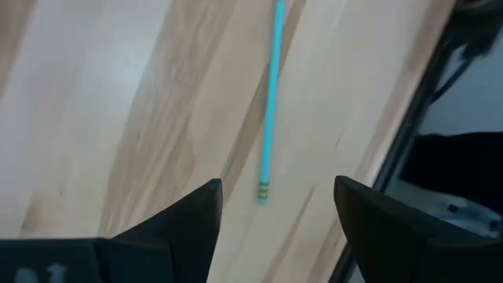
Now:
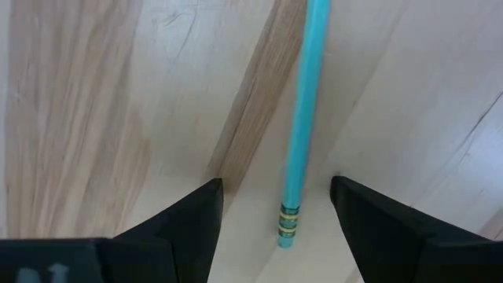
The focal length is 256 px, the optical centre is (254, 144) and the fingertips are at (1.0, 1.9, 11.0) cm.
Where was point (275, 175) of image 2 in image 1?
[256, 167]
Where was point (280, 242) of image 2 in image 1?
[260, 201]
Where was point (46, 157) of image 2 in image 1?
[136, 166]
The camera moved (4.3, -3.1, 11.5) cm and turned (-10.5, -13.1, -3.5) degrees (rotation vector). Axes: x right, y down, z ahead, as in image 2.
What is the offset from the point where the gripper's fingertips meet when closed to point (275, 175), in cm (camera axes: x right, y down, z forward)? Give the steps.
Match in image 1: (256, 167)
Lens distortion: small
Without the rotation = (256, 167) rotated by (10.5, 13.1, 3.5) degrees = (316, 122)
Parallax in y = 122 - 175 = -53 px
Pixels from centre = 122 - 144 = -22 px
Depth = (focal length * move down - pixels from centre * move ahead) / parallax = (256 * (-3.1) - (-22) * 11.5) / (-53) = (-793.6 - (-253)) / (-53) = -540.6 / (-53) = 10.2 cm
Right of the camera = (x - centre x) * depth / focal length = (275 - 254) * 10.2 / 256 = 0.8 cm
Down from the camera = (y - centre y) * depth / focal length = (175 - 144) * 10.2 / 256 = 1.2 cm
Offset = (right, down, depth) - fingertips = (0.8, 1.2, 10.2) - (1.0, 1.9, 11.0) = (-0.2, -0.7, -0.8) cm
Would closing now pinch that exact spot? yes
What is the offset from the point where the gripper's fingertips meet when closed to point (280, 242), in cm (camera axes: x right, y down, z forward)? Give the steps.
Match in image 1: (260, 201)
Lens distortion: small
Without the rotation = (260, 201) rotated by (10.5, 13.1, 3.5) degrees = (317, 156)
Parallax in y = 156 - 242 = -86 px
Pixels from centre = 156 - 144 = 12 px
Depth = (focal length * move down - pixels from centre * move ahead) / parallax = (256 * (-3.1) - 12 * 11.5) / (-86) = (-793.6 - 138) / (-86) = -931.6 / (-86) = 10.8 cm
Right of the camera = (x - centre x) * depth / focal length = (280 - 254) * 10.8 / 256 = 1.1 cm
Down from the camera = (y - centre y) * depth / focal length = (242 - 144) * 10.8 / 256 = 4.1 cm
Offset = (right, down, depth) - fingertips = (1.1, 4.1, 10.8) - (1.0, 1.9, 11.0) = (0.1, 2.2, -0.2) cm
Would closing now pinch that exact spot? no
